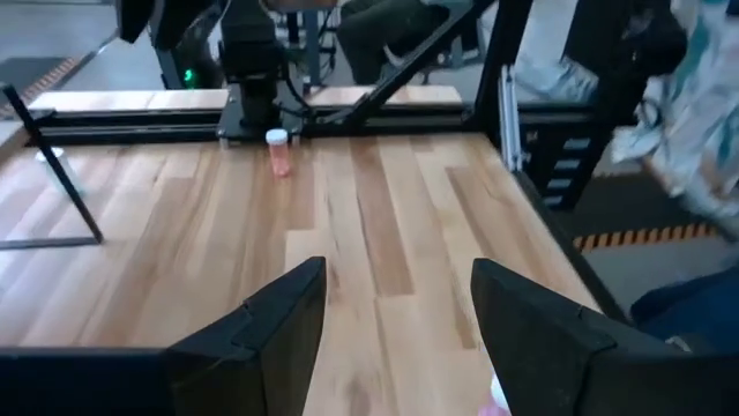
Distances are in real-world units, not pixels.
pixel [277, 339] to pixel [58, 52] dist: 373.5 cm.
distance camera to pixel [239, 225]: 44.4 cm.
camera-to-pixel [58, 52] distance: 274.3 cm.
distance camera to pixel [135, 131]: 55.8 cm.
camera-to-pixel [680, 254] distance: 166.4 cm.
more remote of pixel [134, 344] and pixel [277, 339]: Pixel [134, 344].
distance between pixel [307, 353] and pixel [135, 131]: 60.4 cm.
est. distance pixel [239, 225] to pixel [680, 254]: 197.8 cm.
